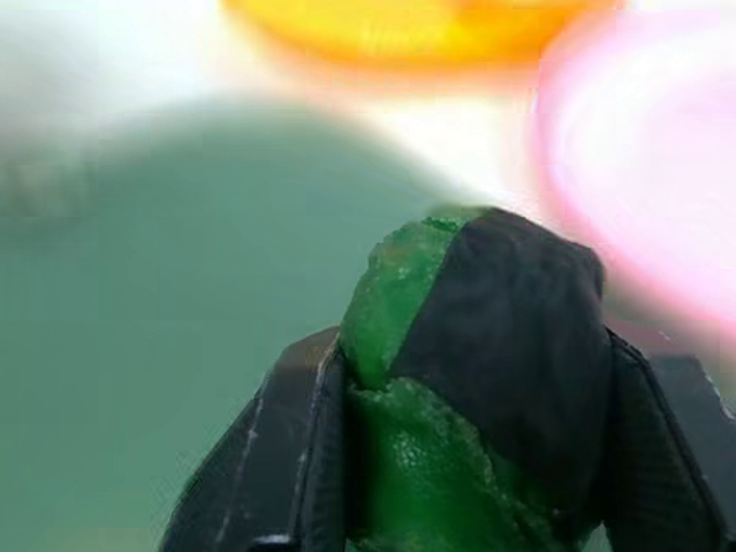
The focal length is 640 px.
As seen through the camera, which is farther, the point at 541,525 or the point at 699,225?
the point at 699,225

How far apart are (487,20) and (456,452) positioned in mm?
258

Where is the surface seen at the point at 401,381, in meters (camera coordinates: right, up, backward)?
(0.004, -0.011, -0.068)

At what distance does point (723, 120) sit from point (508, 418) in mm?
219

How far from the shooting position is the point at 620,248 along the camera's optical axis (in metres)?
0.185

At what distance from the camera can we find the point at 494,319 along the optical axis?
70 mm

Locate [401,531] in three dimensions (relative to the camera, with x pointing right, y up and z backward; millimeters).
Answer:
(4, -29, -71)

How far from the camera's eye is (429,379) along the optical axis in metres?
0.067

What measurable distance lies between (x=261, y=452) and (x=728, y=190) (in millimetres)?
204

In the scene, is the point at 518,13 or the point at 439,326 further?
the point at 518,13

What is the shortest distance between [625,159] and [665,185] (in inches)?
0.68

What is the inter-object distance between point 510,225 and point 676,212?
15.1 centimetres

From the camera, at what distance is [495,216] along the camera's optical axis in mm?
80

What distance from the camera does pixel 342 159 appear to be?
23.6 cm

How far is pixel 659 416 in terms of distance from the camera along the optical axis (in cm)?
6.4

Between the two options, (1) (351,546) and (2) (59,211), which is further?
(2) (59,211)

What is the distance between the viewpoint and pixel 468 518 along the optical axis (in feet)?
0.220

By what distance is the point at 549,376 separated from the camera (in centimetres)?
6.9

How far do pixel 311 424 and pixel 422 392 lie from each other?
0.040ft

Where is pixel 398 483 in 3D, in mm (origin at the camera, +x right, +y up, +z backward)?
(3, -23, -70)

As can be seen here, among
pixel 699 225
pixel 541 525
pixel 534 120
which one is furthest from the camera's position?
pixel 534 120

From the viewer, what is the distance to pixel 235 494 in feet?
0.198

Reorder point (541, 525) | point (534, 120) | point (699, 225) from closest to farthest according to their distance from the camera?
point (541, 525) → point (699, 225) → point (534, 120)
